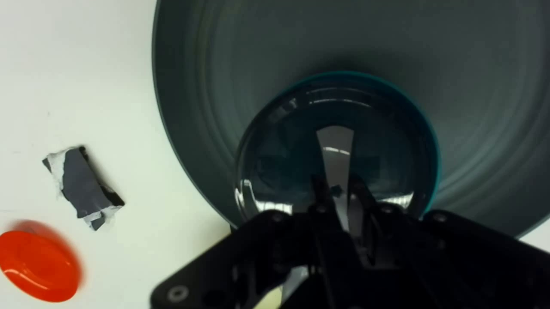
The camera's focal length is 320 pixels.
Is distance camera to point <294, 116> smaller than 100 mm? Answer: No.
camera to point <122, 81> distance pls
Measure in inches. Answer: Its depth is about 9.5 in.
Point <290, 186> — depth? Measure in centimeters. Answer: Point <290, 186> sits about 17.5 cm away.
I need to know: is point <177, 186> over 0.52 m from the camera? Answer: No.
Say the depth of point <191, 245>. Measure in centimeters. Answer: About 28.9 cm from the camera.
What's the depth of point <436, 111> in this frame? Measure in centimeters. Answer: 19.9 cm, roughly.
